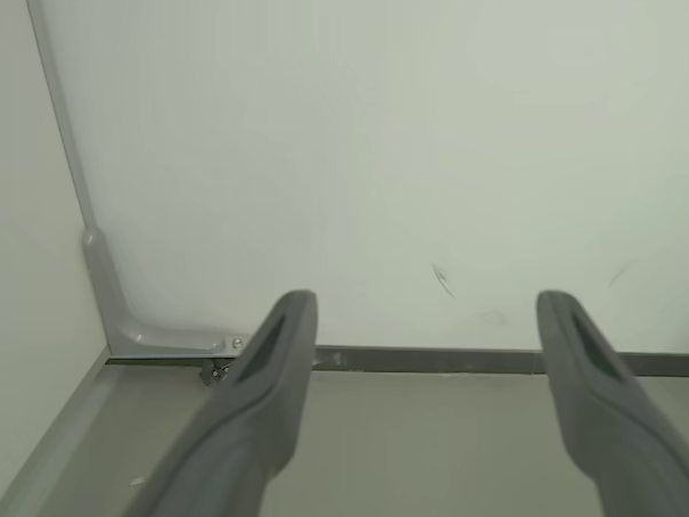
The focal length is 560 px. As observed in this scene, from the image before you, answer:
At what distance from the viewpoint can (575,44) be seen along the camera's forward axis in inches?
25.79

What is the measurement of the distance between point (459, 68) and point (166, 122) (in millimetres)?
397

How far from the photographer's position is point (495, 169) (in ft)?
2.45

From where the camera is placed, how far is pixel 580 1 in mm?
632

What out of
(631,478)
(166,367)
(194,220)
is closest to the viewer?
(631,478)

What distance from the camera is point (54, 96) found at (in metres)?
0.78

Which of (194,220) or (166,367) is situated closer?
(194,220)

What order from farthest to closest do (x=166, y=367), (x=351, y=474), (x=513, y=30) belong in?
(x=166, y=367) > (x=351, y=474) > (x=513, y=30)

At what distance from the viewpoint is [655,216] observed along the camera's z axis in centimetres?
74.1

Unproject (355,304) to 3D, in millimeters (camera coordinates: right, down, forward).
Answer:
(21, 74, 886)

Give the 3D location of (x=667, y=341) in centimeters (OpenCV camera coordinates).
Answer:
(53.7, 13.8, 83.8)

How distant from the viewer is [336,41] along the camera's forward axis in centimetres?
70.6

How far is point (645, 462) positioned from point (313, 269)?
805 mm

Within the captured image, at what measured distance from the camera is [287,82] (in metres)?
0.74

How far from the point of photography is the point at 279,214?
828mm

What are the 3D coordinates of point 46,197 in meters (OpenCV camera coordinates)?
(-0.377, -0.077, 0.770)

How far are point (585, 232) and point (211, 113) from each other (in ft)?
1.81

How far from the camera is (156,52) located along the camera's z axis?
75.0 cm

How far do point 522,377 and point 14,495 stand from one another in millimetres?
715

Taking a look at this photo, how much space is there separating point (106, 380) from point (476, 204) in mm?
633

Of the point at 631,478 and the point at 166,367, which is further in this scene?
the point at 166,367

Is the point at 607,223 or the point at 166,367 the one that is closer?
the point at 607,223

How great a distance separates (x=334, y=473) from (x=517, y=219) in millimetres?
440
